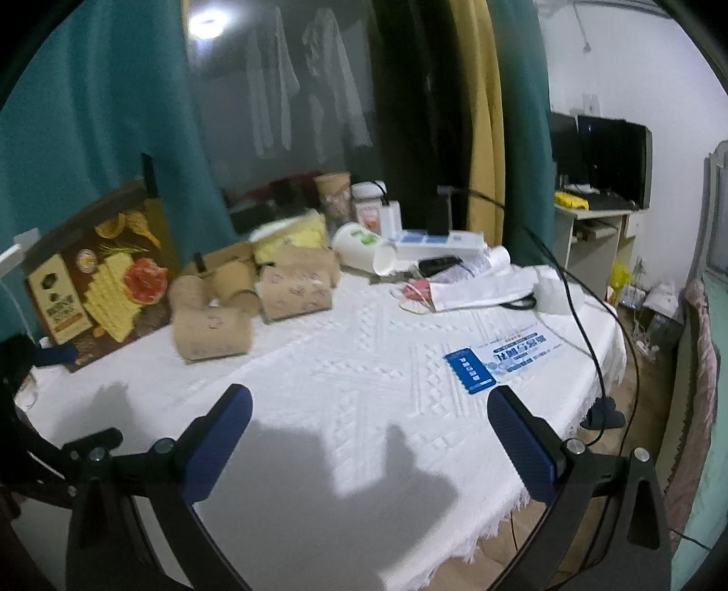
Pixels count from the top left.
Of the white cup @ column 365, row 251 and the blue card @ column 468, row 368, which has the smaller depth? blue card
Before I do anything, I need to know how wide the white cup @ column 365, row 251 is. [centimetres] 5.9
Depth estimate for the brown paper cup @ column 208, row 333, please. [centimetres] 27.4
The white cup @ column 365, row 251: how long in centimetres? 10.3
